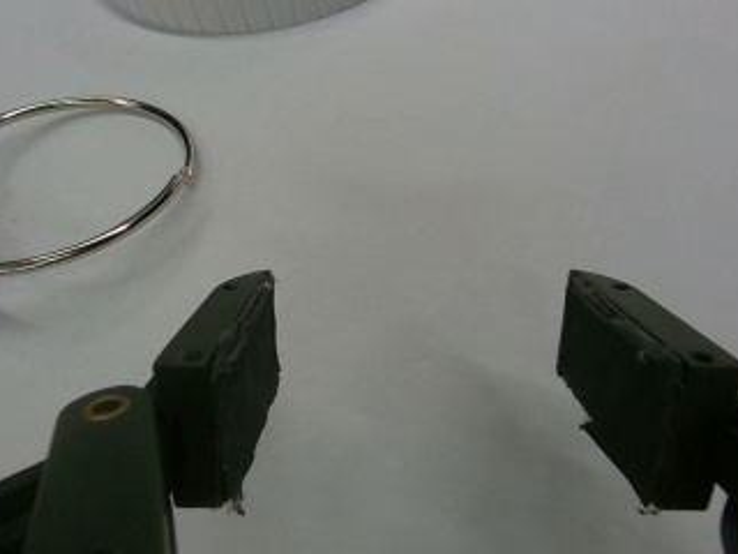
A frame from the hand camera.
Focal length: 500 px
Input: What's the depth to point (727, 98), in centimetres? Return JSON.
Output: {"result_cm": 17.5}
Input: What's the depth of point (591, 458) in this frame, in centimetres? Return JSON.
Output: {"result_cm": 11.7}
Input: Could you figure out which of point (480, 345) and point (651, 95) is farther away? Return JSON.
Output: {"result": "point (651, 95)"}
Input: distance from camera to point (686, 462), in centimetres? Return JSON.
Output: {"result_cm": 6.8}
